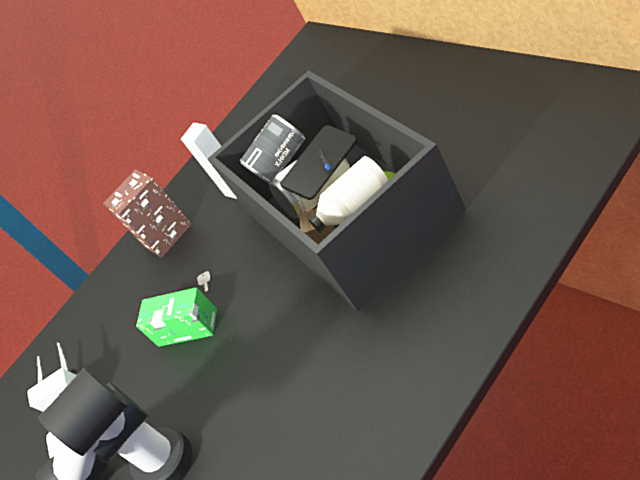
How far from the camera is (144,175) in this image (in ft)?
5.224

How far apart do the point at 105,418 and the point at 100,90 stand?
10.675ft

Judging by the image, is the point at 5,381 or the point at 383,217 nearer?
the point at 383,217

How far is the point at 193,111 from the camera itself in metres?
3.582

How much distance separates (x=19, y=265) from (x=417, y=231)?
99.95 inches

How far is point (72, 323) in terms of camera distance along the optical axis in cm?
165.1

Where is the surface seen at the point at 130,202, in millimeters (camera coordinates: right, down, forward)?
(-369, -73, 1562)

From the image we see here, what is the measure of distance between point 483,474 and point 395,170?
0.926 m

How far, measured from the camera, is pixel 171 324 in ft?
4.735

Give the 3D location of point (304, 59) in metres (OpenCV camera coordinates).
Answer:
(-0.036, -0.422, 1.874)

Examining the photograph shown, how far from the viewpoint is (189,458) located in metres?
1.309

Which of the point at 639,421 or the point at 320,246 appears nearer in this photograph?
the point at 320,246

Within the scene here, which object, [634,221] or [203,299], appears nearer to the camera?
[203,299]

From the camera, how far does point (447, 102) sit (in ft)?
5.178

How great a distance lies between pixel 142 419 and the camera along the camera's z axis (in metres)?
1.218

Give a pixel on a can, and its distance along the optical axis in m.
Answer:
(272, 149), 1.452 m

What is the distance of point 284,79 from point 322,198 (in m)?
0.599

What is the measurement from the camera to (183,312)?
4.674 feet
